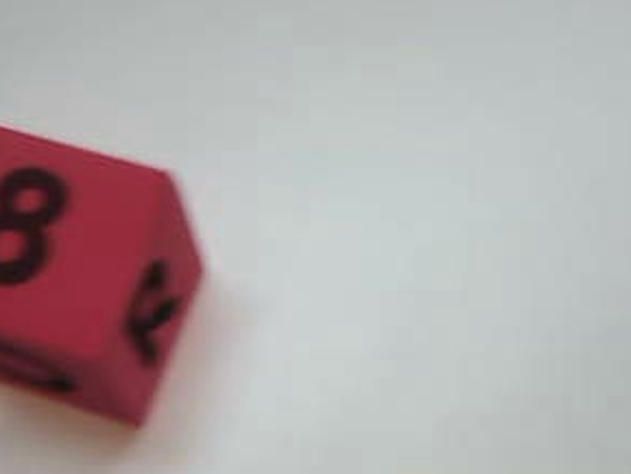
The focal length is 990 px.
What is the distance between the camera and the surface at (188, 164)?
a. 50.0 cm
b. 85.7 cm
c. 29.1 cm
c

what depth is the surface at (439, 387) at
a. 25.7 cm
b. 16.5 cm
a

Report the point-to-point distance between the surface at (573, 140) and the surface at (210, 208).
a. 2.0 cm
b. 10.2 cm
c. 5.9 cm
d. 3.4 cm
b

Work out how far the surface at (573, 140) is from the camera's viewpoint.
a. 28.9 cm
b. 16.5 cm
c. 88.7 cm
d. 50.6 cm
a

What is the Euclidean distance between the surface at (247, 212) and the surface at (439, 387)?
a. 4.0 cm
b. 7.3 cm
b

